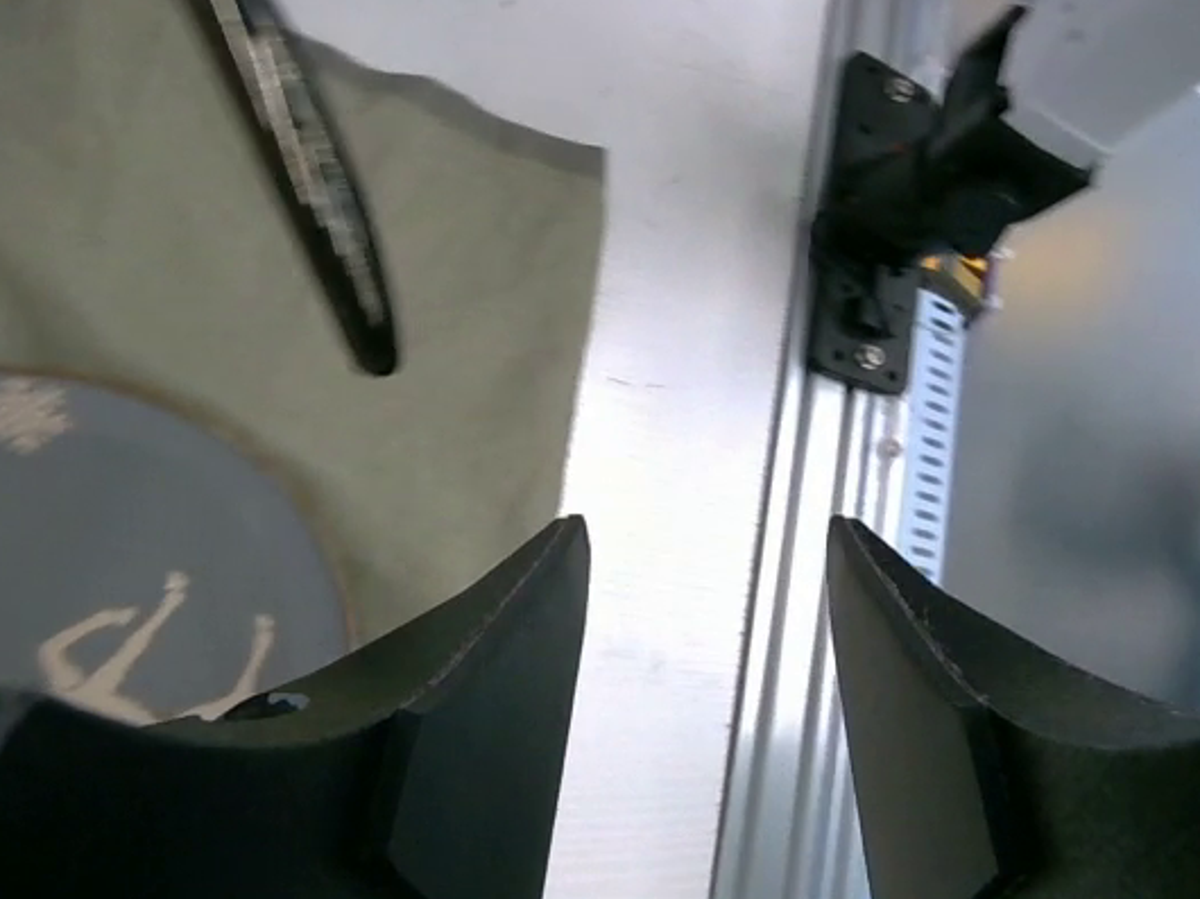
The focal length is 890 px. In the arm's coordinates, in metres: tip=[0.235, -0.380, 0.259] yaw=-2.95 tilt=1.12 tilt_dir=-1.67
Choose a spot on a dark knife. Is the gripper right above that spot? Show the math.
Dark knife: at (284, 105)
Going straight down, the gripper lands at: (411, 558)
Error right in the picture ≈ -0.067 m
Error up in the picture ≈ 0.075 m
Picture right, in the arm's axes = (cos(yaw), sin(yaw)) = (cos(-2.95), sin(-2.95)) = (-0.982, -0.190)
Picture up, in the arm's axes = (-sin(yaw), cos(yaw)) = (0.190, -0.982)
Move = error right × picture right + error up × picture up = -0.067 × (-0.982, -0.190) + 0.075 × (0.190, -0.982) = (0.080, -0.061) m
Target = tip + move = (0.235, -0.380) + (0.080, -0.061) = (0.315, -0.441) m
Length of the move = √(0.080² + (-0.061)²) = 0.101 m
Lined up (within 0.02 m)? 0.101 ≥ 0.02, so no
